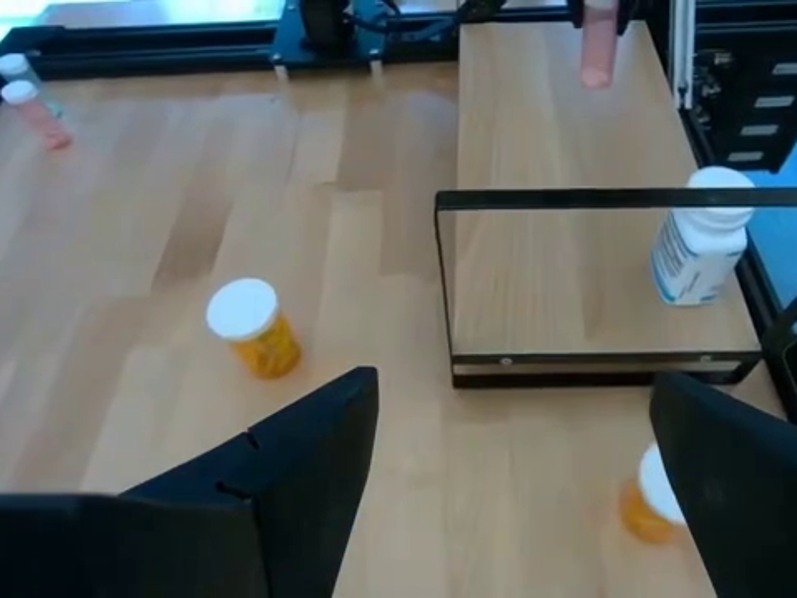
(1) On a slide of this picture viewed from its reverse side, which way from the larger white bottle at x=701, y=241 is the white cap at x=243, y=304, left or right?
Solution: right
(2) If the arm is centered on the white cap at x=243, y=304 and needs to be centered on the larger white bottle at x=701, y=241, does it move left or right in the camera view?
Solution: right
